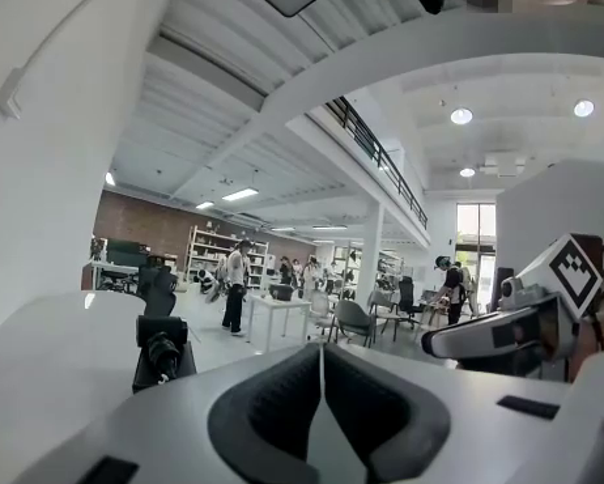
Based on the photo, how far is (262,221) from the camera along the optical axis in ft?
18.051

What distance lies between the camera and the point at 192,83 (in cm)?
150.9

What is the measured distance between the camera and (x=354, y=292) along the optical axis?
3954 mm

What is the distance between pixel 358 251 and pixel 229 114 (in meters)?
3.381

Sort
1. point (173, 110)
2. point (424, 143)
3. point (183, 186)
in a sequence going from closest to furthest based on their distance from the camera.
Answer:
point (173, 110) < point (183, 186) < point (424, 143)

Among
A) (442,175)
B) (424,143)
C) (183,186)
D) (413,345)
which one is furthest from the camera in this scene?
(442,175)

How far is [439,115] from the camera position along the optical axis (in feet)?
13.767

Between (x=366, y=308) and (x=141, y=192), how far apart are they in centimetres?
593.2

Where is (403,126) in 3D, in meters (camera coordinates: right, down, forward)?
(2.716, -3.200, 4.578)

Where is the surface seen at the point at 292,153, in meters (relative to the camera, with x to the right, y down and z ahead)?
(-0.149, -1.266, 2.705)

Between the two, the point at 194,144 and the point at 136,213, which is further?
the point at 136,213

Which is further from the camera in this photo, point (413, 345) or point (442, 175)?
point (442, 175)

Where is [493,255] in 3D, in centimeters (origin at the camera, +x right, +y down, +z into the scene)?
(678.0, 43.7, 523.6)

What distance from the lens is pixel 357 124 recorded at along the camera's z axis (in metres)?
3.051

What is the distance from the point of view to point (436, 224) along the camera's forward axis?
6.718m

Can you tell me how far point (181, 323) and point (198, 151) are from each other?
3.279m

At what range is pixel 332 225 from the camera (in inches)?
201.06

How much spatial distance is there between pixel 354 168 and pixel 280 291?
206.2cm

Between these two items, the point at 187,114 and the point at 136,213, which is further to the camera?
the point at 136,213

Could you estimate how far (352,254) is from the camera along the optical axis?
4043 mm

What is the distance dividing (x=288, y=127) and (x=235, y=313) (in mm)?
2869

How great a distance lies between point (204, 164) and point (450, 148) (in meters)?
7.006

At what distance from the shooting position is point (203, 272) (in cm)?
528.0
